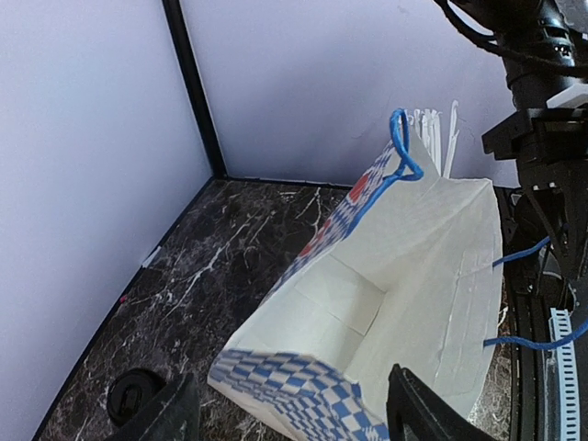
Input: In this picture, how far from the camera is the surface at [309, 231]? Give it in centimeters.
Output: It's about 63.6 cm away.
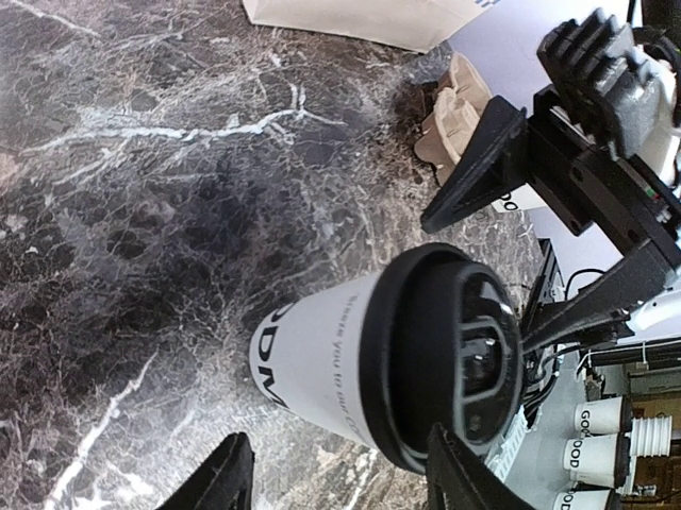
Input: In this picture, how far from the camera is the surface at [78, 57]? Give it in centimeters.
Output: It's about 15.1 cm away.
